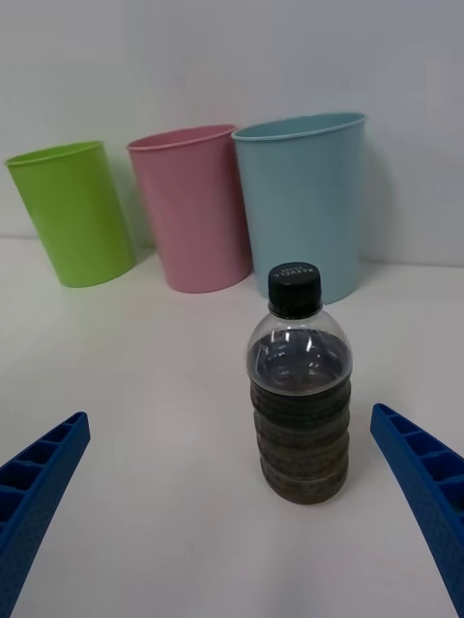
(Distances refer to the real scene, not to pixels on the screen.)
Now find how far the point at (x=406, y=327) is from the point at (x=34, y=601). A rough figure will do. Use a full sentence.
The distance of the point at (x=34, y=601) from the point at (x=406, y=327) is about 0.43 m.
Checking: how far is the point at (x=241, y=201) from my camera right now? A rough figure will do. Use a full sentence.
Measured from the camera, the point at (x=241, y=201) is 0.55 m away.
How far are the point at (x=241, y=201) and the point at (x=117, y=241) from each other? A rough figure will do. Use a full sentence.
Between the point at (x=241, y=201) and the point at (x=117, y=241), the distance is 0.25 m.
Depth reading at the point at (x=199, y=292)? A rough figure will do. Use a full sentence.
The point at (x=199, y=292) is at a depth of 0.59 m.
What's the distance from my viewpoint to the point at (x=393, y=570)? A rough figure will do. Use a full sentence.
In this image, the depth of the point at (x=393, y=570) is roughly 0.24 m.
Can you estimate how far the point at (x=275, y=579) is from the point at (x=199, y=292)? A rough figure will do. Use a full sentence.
The vector from the point at (x=199, y=292) to the point at (x=275, y=579) has a length of 0.41 m.
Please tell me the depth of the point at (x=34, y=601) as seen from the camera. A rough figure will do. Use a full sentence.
From the lens, the point at (x=34, y=601) is about 0.26 m away.
